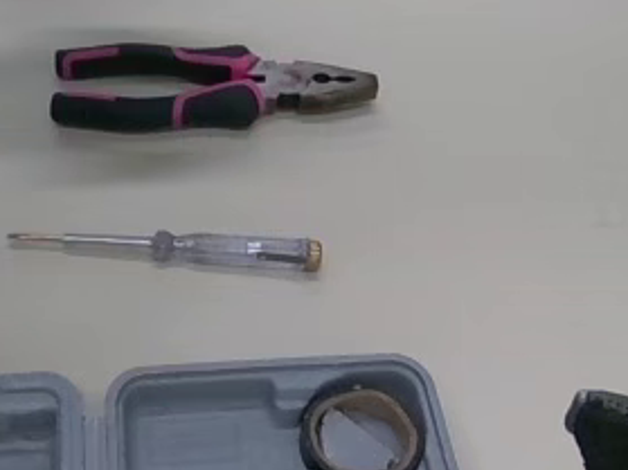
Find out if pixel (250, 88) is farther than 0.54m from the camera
No.
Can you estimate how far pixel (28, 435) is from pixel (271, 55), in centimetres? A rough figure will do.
24cm.
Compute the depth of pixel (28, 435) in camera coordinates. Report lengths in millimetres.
299mm.
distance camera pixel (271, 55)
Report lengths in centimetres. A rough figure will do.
46cm.
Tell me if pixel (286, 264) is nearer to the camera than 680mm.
Yes.
